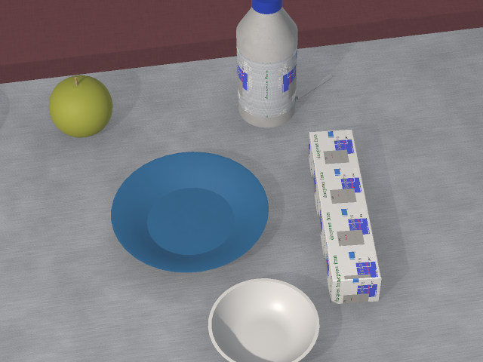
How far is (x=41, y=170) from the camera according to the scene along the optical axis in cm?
106.8

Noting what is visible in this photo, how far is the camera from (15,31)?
2495 millimetres

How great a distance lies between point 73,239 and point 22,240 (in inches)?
1.92

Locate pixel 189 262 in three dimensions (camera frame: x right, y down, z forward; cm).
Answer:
(-4.7, 7.5, 97.2)

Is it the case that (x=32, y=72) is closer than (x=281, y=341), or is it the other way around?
(x=281, y=341)

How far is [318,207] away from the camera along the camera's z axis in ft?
3.313

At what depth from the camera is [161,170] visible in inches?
41.11

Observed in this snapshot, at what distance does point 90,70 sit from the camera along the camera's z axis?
2400 millimetres

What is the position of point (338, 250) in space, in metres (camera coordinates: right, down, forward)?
(0.087, 0.062, 0.948)

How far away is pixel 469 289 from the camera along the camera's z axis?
96.1 centimetres

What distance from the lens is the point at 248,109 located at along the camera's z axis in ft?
3.582

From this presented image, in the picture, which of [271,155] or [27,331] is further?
[271,155]

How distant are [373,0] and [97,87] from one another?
1.585 metres

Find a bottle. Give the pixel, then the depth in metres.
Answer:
(266, 64), 1.036 metres

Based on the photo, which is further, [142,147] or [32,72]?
[32,72]

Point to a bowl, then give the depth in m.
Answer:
[263,322], 0.937 m

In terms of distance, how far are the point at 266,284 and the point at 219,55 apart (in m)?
1.535

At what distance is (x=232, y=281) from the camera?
3.189 feet

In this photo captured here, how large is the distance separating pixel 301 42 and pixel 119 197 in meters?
1.495
